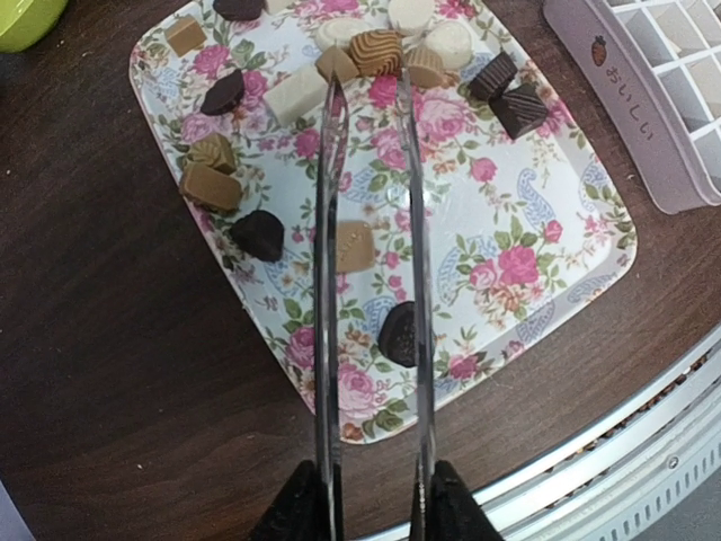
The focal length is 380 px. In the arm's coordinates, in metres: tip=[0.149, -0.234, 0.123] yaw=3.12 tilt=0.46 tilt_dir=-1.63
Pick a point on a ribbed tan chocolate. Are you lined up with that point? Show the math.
Ribbed tan chocolate: pixel (376, 52)
Where the gripper would land: (370, 384)
Offset right in the image ≈ 0.002 m
Offset up in the image ≈ 0.178 m
Image right, in the arm's axes = (cos(yaw), sin(yaw)) = (cos(3.12), sin(3.12)) = (-1.000, 0.022)
Image up, in the arm's axes = (-sin(yaw), cos(yaw)) = (-0.022, -1.000)
Move = offset right × image right + offset up × image up = 0.002 × (-1.000, 0.022) + 0.178 × (-0.022, -1.000) = (-0.006, -0.178) m
New position = tip + move = (0.149, -0.234) + (-0.006, -0.178) = (0.143, -0.412) m
Distance to move = √((-0.006)² + (-0.178)²) = 0.178 m
Lined up (within 0.02 m)? 0.178 ≥ 0.02, so no
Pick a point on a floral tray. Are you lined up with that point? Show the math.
Floral tray: pixel (541, 225)
Where the gripper would land: (370, 384)
Offset right in the image ≈ 0.098 m
Offset up in the image ≈ 0.089 m
Image right, in the arm's axes = (cos(yaw), sin(yaw)) = (cos(3.12), sin(3.12)) = (-1.000, 0.022)
Image up, in the arm's axes = (-sin(yaw), cos(yaw)) = (-0.022, -1.000)
Move = offset right × image right + offset up × image up = 0.098 × (-1.000, 0.022) + 0.089 × (-0.022, -1.000) = (-0.100, -0.087) m
New position = tip + move = (0.149, -0.234) + (-0.100, -0.087) = (0.049, -0.321) m
Distance to move = √((-0.100)² + (-0.087)²) = 0.133 m
Lined up (within 0.02 m)? 0.133 ≥ 0.02, so no
